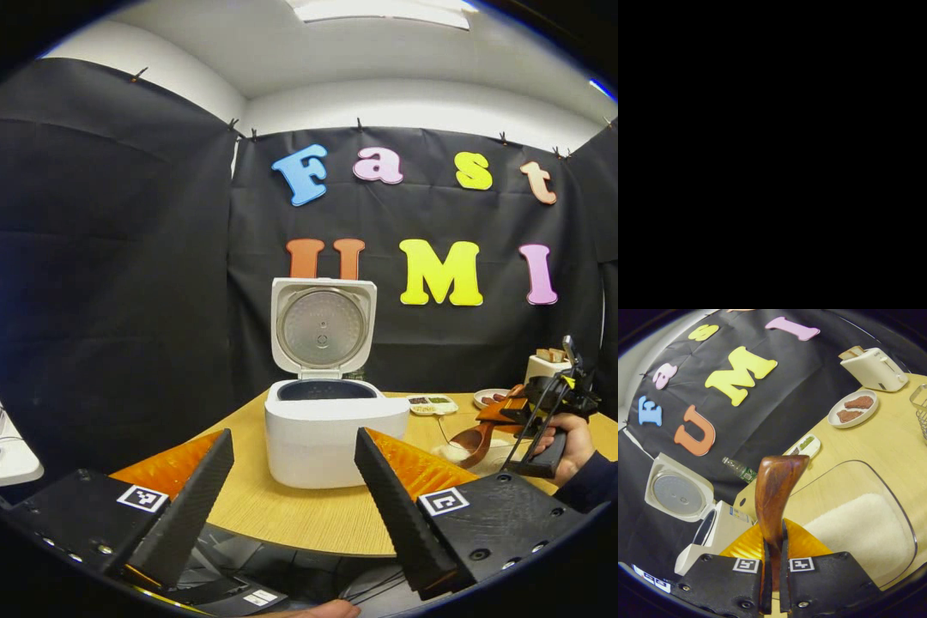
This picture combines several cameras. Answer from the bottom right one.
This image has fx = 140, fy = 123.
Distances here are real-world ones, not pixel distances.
Could you work out the distance between pixel (776, 376) and pixel (687, 431)?
64.2 cm

Which is farther from the spot the photo was taken from, pixel (687, 431) or pixel (776, 376)?
pixel (687, 431)

Can you estimate how far pixel (701, 484) is from pixel (791, 544)?
33.8 cm

What's the distance from my viewpoint to pixel (701, 484)?
34.4 cm

Where along the depth axis is pixel (709, 381), counting from the camera?
58.0 cm

